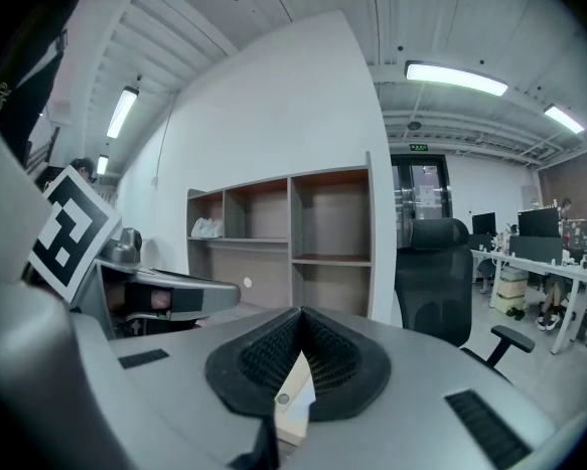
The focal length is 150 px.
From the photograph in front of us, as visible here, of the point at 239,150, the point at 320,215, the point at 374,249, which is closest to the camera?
the point at 374,249

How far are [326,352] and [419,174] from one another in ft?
12.077

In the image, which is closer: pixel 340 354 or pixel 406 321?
pixel 340 354

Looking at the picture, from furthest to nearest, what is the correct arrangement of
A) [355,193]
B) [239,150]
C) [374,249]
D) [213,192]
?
[239,150] → [213,192] → [355,193] → [374,249]

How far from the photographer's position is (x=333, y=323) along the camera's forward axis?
7.8 centimetres

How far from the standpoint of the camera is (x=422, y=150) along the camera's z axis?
6.495ft

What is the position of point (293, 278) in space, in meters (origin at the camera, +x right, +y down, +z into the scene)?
(-0.001, 0.145, 0.498)

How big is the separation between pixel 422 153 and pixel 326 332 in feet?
11.633

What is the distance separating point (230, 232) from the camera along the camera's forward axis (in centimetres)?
63.8

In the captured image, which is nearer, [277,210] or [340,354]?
[340,354]

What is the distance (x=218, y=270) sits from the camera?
818 millimetres

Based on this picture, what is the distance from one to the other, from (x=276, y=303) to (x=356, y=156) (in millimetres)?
715

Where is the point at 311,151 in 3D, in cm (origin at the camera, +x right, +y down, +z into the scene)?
(7.3, -34.9, 58.0)

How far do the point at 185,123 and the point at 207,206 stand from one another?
999 mm

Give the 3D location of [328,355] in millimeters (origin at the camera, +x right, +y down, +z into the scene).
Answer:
(20, 71, 74)

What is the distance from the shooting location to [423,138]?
1.919 meters

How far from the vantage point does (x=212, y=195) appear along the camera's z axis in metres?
0.671

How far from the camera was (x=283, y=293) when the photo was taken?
2.145ft

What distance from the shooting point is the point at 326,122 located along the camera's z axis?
0.549m

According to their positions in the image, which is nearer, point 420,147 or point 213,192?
point 213,192

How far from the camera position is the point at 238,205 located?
26.80 inches

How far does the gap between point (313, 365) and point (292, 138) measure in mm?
745

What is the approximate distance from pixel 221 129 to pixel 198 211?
554mm
